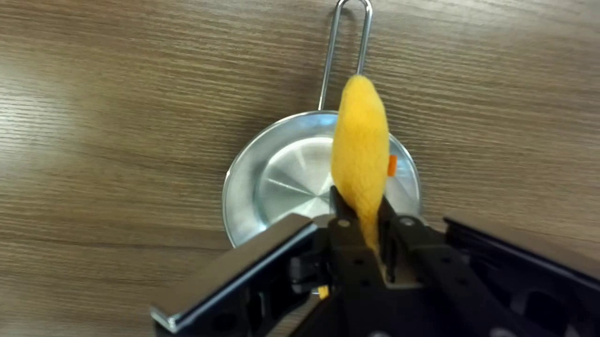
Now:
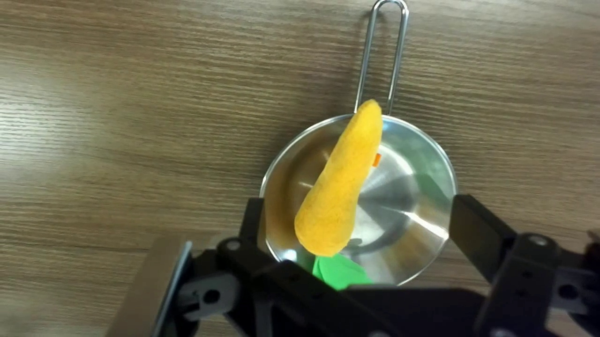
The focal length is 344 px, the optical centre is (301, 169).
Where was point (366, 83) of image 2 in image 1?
[332, 80]
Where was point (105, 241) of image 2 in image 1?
[67, 234]
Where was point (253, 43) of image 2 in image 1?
[219, 36]
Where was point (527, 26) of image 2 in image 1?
[491, 29]
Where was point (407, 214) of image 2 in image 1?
hidden
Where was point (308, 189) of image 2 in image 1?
[276, 185]
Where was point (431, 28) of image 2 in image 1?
[397, 28]
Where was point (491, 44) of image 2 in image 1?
[456, 46]
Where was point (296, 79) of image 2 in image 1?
[262, 75]
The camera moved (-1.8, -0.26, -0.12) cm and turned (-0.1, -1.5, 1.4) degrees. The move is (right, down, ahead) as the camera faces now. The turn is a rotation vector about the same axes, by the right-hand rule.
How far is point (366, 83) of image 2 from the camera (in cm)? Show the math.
Match in image 1: (332, 80)
Lens distortion: small
With the camera's turn undone = (332, 80) rotated by (0.1, 1.5, -1.4) degrees = (339, 78)
Parallax in x = 339 - 366 = -27 px
Pixels from centre = 339 - 301 = 38 px
Depth = (focal length × move right - pixels from centre × move ahead) / parallax = (344 × (-1.8) - 38 × (-0.12)) / (-27) = (-619.2 - (-4.56)) / (-27) = -614.64 / (-27) = 22.8 cm
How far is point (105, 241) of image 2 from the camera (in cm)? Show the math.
Match in image 1: (67, 234)
Lens distortion: small
With the camera's turn undone = (67, 234) rotated by (0.1, 1.5, -1.4) degrees = (82, 238)
Parallax in x = 82 - 105 = -23 px
Pixels from centre = 82 - 301 = -219 px
Depth = (focal length × move right - pixels from centre × move ahead) / parallax = (344 × (-1.8) - (-219) × (-0.12)) / (-23) = (-619.2 - 26.28) / (-23) = -645.48 / (-23) = 28.1 cm
